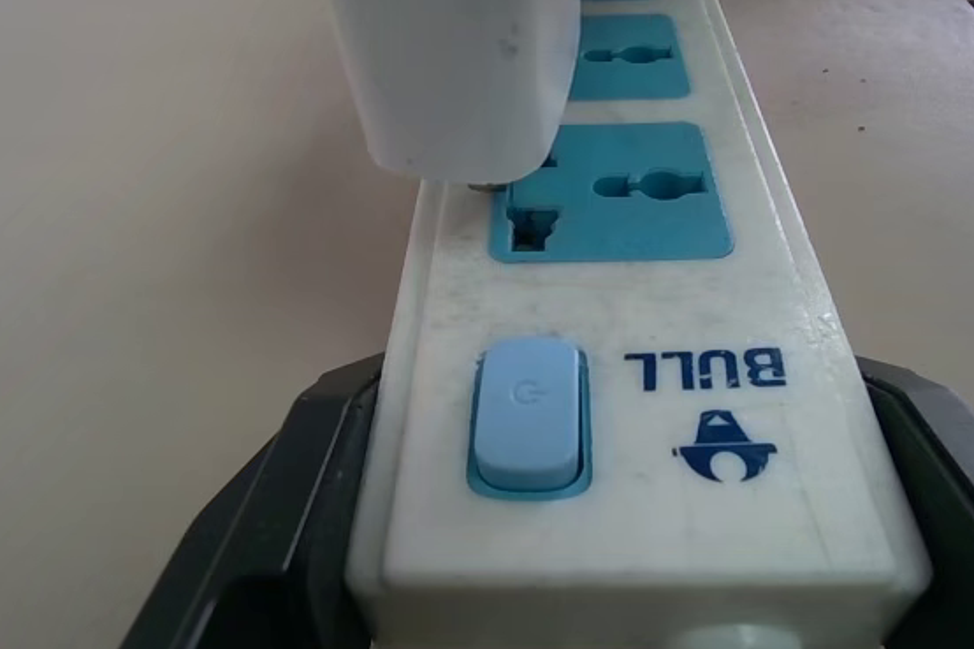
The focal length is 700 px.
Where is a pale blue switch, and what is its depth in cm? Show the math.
Position in the image: (531, 417)
Endpoints: (475, 414), (579, 414)
Apparent span = 579 − 475 = 104 px
Physical span ≈ 1.1 cm
Distance = focal length × physical span ÷ apparent span = 700 × 1.1 ÷ 104 = 7.4 cm
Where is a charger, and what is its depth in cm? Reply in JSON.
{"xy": [445, 32], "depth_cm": 6.9}
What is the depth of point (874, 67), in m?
0.18
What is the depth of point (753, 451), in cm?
7.2
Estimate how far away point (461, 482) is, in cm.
7.0
